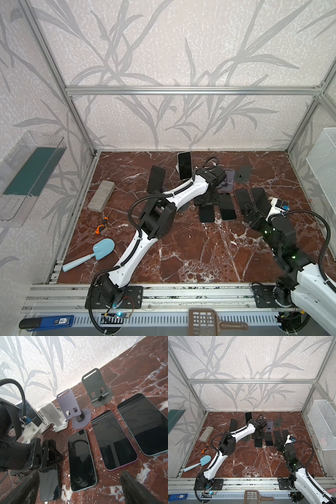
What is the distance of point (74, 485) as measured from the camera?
227 mm

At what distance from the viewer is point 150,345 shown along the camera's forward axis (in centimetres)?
36.2

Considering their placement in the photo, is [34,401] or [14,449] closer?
[14,449]

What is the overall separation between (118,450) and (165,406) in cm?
14.0

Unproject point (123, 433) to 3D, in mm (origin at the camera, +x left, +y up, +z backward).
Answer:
(-93, -30, -231)

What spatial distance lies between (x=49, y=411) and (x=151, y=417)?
0.306m

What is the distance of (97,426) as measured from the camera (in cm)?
28.1

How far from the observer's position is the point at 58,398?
11.56 inches

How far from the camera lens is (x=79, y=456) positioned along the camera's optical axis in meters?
0.262

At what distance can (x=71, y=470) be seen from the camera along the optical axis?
25.2 cm

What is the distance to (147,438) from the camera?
0.200 meters

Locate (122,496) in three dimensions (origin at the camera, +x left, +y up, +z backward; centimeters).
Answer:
(-7.0, -13.1, -17.7)

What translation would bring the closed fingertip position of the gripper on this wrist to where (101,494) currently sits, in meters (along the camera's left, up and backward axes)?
(-0.042, -0.091, -0.101)

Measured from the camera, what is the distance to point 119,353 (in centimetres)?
47.7

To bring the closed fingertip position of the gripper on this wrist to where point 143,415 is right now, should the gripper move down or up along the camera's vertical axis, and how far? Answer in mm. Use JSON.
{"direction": "up", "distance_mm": 62}

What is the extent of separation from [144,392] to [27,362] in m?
0.528

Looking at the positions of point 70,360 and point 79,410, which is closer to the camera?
point 79,410

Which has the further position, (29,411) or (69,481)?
(29,411)

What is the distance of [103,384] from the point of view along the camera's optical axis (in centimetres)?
29.3

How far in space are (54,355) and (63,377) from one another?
10.9 centimetres

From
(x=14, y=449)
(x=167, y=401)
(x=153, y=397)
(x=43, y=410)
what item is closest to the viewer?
(x=14, y=449)

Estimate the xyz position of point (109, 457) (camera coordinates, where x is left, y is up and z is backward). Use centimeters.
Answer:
(-5.6, -8.0, -21.9)

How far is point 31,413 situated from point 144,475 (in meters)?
0.420

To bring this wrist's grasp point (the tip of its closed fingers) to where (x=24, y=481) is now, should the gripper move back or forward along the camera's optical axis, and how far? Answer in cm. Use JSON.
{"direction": "back", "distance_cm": 1.8}

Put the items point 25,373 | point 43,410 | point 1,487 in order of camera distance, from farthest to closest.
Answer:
point 25,373 > point 1,487 > point 43,410

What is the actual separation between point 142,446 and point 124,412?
92 millimetres

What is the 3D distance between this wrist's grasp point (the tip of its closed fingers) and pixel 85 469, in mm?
152
